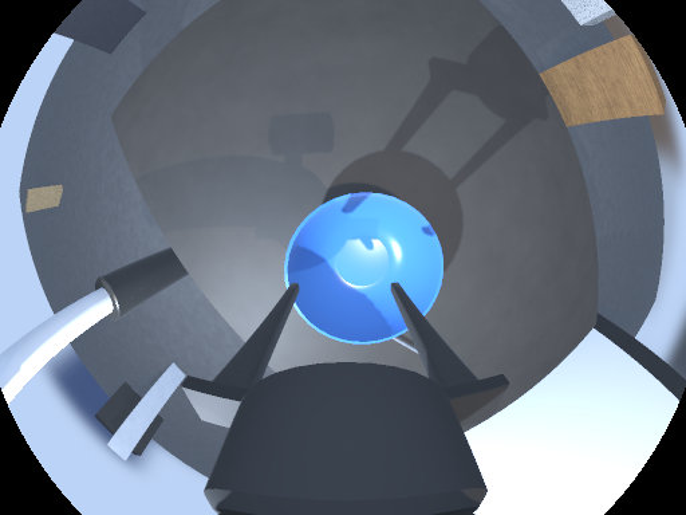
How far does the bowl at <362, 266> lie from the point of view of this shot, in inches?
10 inches.

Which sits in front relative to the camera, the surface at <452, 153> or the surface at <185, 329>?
the surface at <452, 153>

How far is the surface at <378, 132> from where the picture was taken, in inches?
Looks like 8 inches.

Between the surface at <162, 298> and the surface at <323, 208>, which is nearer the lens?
The surface at <323, 208> is closer.

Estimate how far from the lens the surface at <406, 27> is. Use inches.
It's about 7 inches away.

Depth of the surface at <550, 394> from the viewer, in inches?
It's roughly 12 inches from the lens.

